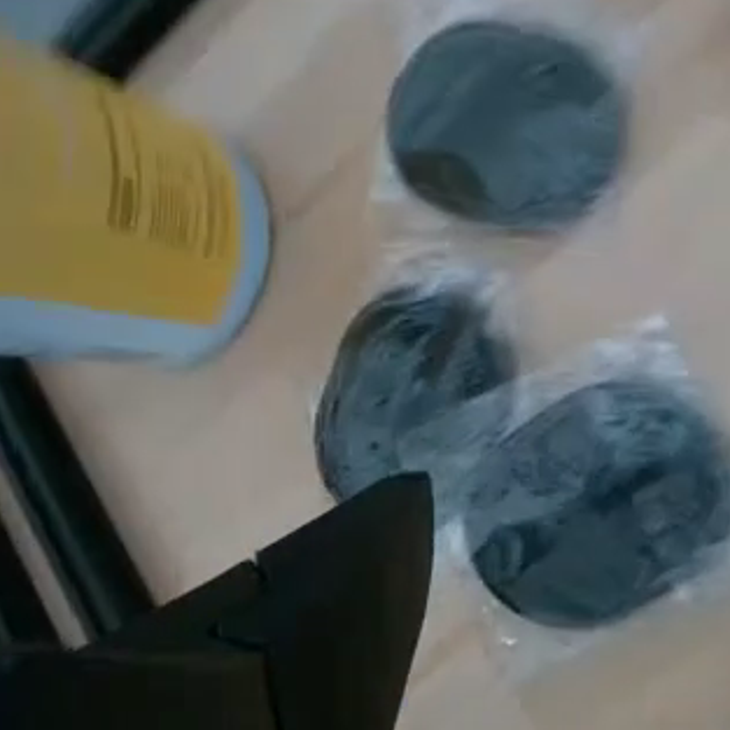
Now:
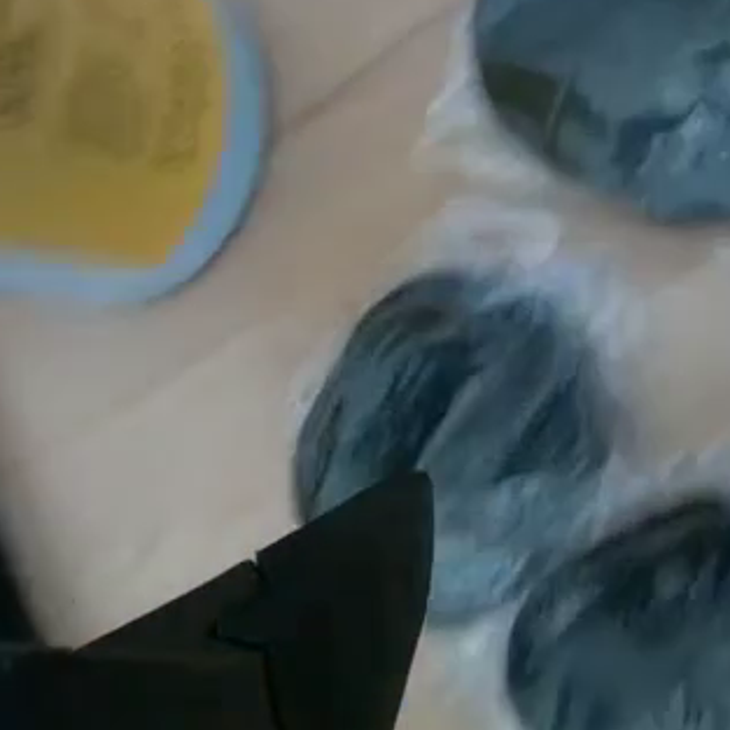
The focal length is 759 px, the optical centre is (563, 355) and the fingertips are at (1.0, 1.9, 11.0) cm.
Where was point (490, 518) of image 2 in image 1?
[445, 433]
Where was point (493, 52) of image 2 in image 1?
[406, 151]
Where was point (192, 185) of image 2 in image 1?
[227, 266]
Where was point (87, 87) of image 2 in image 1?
[163, 209]
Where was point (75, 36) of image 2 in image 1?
[152, 180]
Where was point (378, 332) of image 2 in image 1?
[355, 335]
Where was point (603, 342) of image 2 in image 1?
[498, 309]
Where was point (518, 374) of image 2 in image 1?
[446, 337]
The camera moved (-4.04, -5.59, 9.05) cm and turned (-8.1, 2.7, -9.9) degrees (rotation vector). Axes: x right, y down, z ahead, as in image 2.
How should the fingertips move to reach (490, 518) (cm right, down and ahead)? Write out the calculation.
Match in image 1: (445, 433)
Lens distortion: small
Without the rotation = (445, 433) rotated by (8.1, -2.7, 9.9) degrees = (406, 301)
Parallax in y = 301 - 518 = -217 px
Pixels from centre = 301 - 355 = -54 px
Depth = (focal length × move down - pixels from centre × move ahead) / parallax = (759 × (-5.59) - (-54) × 9.05) / (-217) = (-4242.81 - (-488.7)) / (-217) = -3754.11 / (-217) = 17.3 cm
Right of the camera = (x - centre x) × depth / focal length = (490 - 563) × 17.3 / 759 = -1.7 cm
Down from the camera = (y - centre y) × depth / focal length = (518 - 355) × 17.3 / 759 = 3.7 cm
Offset = (right, down, depth) - fingertips = (-1.7, 3.7, 17.3) - (1.0, 1.9, 11.0) = (-2.7, 1.8, 6.3) cm
Between the fingers? no
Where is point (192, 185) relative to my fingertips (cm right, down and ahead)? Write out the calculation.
Match in image 1: (227, 266)
Lens distortion: small
Without the rotation = (227, 266) rotated by (8.1, -2.7, 9.9) degrees = (203, 88)
Parallax in y = 88 - 185 = -97 px
Pixels from centre = 88 - 355 = -267 px
Depth = (focal length × move down - pixels from centre × move ahead) / parallax = (759 × (-5.59) - (-267) × 9.05) / (-97) = (-4242.81 - (-2416.35)) / (-97) = -1826.46 / (-97) = 18.8 cm
Right of the camera = (x - centre x) × depth / focal length = (192 - 563) × 18.8 / 759 = -9.2 cm
Down from the camera = (y - centre y) × depth / focal length = (185 - 355) × 18.8 / 759 = -4.2 cm
Offset = (right, down, depth) - fingertips = (-9.2, -4.2, 18.8) - (1.0, 1.9, 11.0) = (-10.2, -6.1, 7.8) cm
Between the fingers? no
